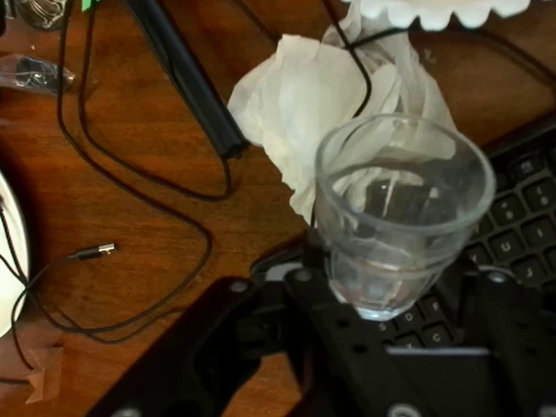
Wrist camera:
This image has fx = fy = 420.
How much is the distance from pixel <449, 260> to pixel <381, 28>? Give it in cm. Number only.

17.2

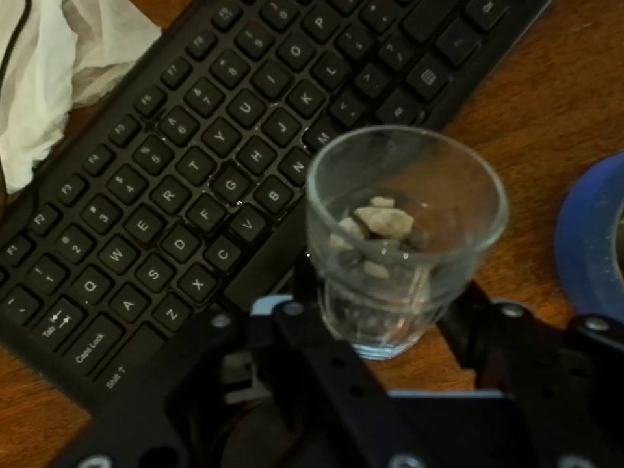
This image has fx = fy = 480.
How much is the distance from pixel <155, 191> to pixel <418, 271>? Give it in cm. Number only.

15.1

